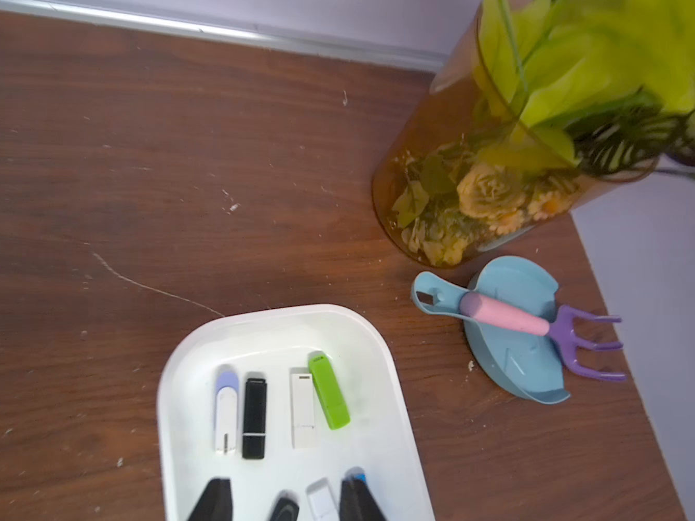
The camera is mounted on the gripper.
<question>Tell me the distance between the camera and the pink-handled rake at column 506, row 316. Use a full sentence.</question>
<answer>Measured from the camera, the pink-handled rake at column 506, row 316 is 0.375 m away.</answer>
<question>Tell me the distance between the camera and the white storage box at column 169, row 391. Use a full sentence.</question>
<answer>Measured from the camera, the white storage box at column 169, row 391 is 0.189 m away.</answer>
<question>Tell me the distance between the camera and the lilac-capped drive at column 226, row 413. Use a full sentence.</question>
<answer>Measured from the camera, the lilac-capped drive at column 226, row 413 is 0.250 m away.</answer>
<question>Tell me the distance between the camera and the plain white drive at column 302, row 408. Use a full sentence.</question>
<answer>Measured from the camera, the plain white drive at column 302, row 408 is 0.276 m away.</answer>
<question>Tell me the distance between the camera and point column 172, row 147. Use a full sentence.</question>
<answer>Measured from the camera, point column 172, row 147 is 0.314 m away.</answer>
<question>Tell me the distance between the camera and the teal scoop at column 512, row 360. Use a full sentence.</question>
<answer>Measured from the camera, the teal scoop at column 512, row 360 is 0.400 m away.</answer>
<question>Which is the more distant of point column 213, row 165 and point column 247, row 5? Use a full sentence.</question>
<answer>Of the two, point column 213, row 165 and point column 247, row 5, the farther is point column 247, row 5.</answer>
